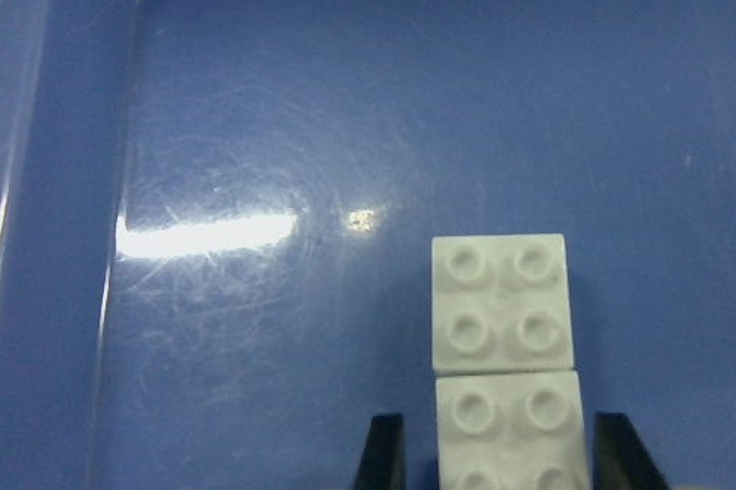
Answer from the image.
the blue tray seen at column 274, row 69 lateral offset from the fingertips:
left 6.5cm
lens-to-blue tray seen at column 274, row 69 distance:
21.1cm
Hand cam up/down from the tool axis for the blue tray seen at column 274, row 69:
up
